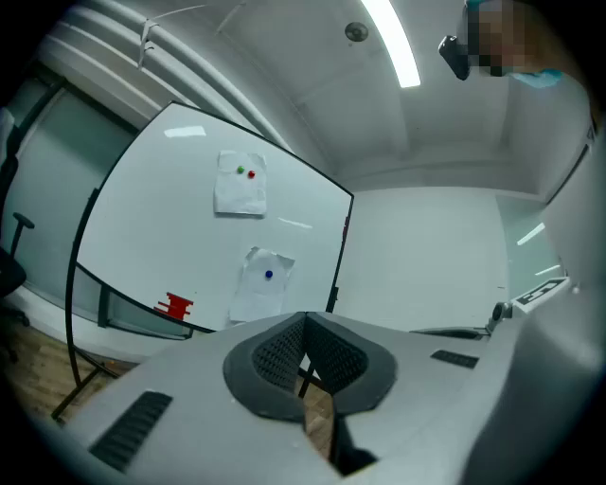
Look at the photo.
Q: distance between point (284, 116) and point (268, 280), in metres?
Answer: The distance is about 2.004 m.
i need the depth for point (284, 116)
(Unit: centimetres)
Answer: Maybe 148.5 cm.
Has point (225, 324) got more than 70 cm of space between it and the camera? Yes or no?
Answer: No.
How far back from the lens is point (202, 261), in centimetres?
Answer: Its depth is about 45.4 cm.
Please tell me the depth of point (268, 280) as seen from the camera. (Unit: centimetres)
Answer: About 56.2 cm from the camera.
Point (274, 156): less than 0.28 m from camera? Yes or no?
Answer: No.
